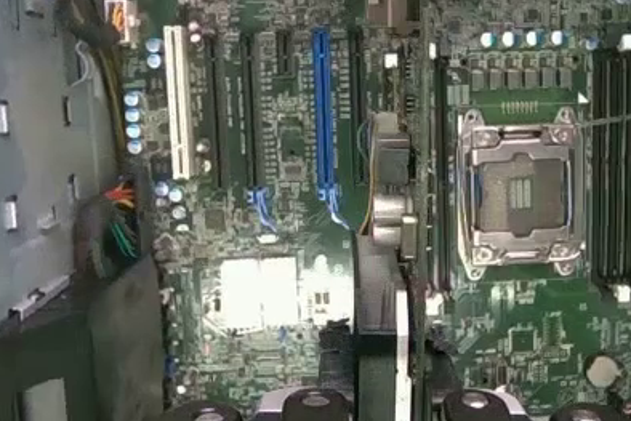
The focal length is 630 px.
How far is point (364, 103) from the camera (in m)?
0.367
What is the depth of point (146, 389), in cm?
32.8
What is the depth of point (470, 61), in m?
0.368
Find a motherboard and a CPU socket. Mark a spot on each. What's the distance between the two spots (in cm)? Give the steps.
Motherboard: pixel (518, 61), depth: about 36.9 cm
CPU socket: pixel (521, 172), depth: about 37.4 cm
Offset in the image plane: about 6.5 cm
Depth offset = 37.4 - 36.9 = 0.5 cm
Total distance = sqrt(offset in the image plane^2 + depth offset^2) = sqrt(6.5^2 + 0.5^2) = 6.5 cm
